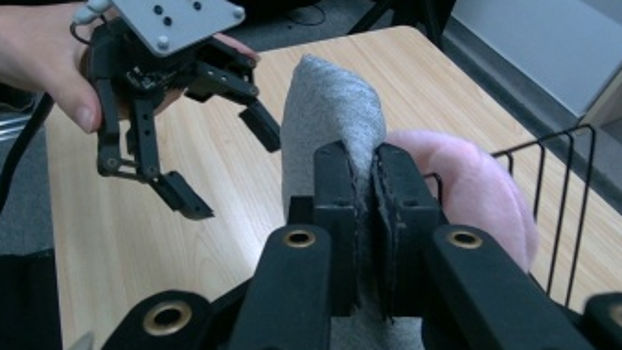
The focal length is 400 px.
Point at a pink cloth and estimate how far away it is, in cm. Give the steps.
Position in the image: (484, 201)
Opposite edges: (427, 131), (531, 263)
Span in pixels = √((531 − 427)² + (263 − 131)²) = 168 px
Real span ≈ 11.2 cm
Depth = focal length × real span ÷ span in pixels = 400 × 11.2 ÷ 168 = 26.7 cm
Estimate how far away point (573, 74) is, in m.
1.416
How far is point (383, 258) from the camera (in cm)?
8.4
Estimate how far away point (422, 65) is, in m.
0.655
